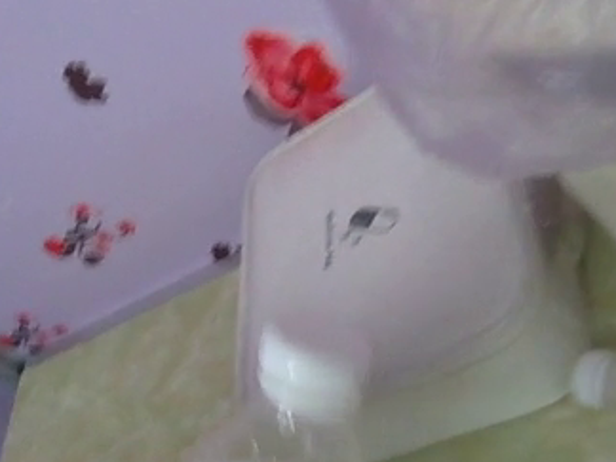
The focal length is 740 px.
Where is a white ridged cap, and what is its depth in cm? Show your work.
Location: (310, 364)
Edges: (258, 362), (364, 377)
Span in pixels = sqrt((364 - 258)^2 + (377 - 362)^2) = 107 px
True span: about 3.1 cm
Depth = focal length * true span / span in pixels = 740 * 3.1 / 107 = 21.4 cm
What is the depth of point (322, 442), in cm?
22.2
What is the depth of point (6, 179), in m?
0.709
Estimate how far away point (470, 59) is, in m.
0.204
